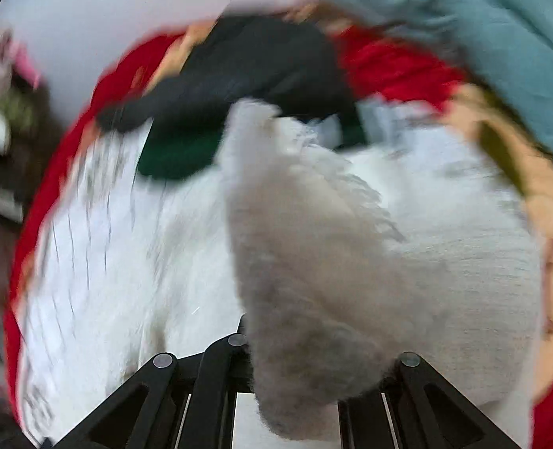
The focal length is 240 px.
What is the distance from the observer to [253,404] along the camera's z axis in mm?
137

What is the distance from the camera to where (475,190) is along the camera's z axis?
6.44 inches

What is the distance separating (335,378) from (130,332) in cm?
18.7

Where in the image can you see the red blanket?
(398, 76)

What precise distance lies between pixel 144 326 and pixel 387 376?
0.189 meters

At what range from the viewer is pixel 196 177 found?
0.722 ft

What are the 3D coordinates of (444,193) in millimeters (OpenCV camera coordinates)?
(143, -27, 169)

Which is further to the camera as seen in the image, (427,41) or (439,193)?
(427,41)

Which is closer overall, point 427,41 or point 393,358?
point 393,358

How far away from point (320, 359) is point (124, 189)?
0.907 ft

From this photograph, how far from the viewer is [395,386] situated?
57 mm

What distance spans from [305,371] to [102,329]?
21.4 cm

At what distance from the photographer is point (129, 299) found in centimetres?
18.1

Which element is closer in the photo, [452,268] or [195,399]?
[195,399]

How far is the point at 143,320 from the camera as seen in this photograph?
0.566 feet

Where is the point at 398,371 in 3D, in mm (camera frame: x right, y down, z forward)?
(39, 47, 60)

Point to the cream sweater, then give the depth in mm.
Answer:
(465, 262), 144 mm

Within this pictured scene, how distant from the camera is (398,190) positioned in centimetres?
17.7

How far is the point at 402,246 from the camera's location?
16.1 centimetres
